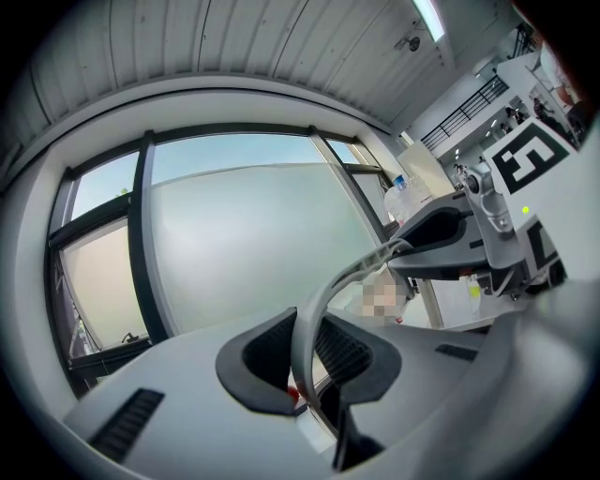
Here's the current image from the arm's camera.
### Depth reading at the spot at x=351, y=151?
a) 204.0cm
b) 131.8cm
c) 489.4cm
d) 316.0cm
a

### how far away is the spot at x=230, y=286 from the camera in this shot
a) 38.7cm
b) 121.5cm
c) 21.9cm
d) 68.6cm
d

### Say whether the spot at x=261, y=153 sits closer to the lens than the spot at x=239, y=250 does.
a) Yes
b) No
b

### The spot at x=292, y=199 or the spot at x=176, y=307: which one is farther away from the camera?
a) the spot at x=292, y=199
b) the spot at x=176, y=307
a

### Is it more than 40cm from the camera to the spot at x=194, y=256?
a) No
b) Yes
b

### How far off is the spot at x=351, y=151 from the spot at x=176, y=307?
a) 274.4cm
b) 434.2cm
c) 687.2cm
a

